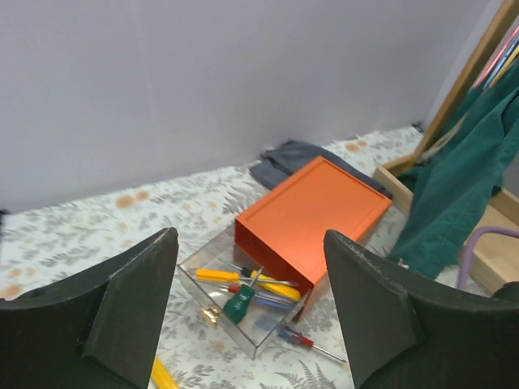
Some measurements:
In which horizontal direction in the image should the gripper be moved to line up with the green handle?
Left
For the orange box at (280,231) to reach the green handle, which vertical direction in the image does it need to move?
Down
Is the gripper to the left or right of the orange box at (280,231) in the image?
Left
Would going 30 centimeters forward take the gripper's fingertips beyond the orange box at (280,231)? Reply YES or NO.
YES
